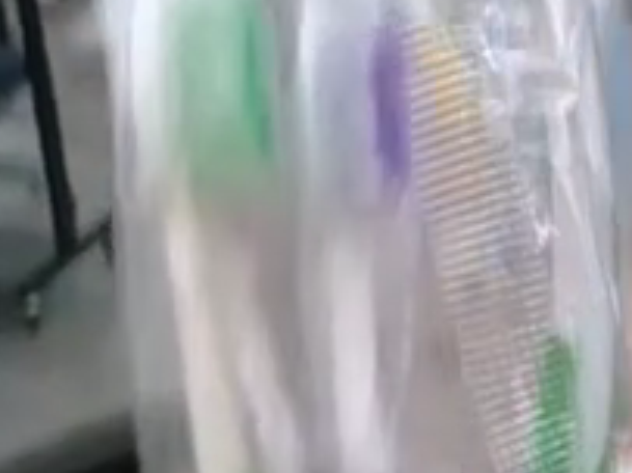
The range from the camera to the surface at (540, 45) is 4 inches.
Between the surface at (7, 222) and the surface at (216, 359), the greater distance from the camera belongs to the surface at (7, 222).
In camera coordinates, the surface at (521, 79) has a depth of 4 inches.
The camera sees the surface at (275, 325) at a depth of 5 inches.
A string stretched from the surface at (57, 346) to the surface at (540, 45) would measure 101 inches.
